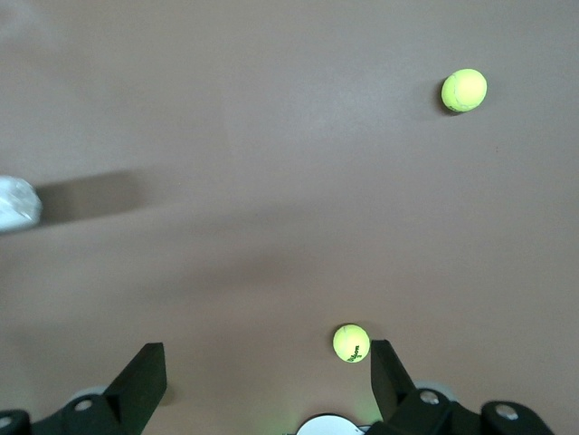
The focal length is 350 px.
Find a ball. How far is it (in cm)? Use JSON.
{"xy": [465, 86], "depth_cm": 54.4}
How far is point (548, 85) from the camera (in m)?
0.589
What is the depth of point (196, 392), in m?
0.741
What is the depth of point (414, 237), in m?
0.653
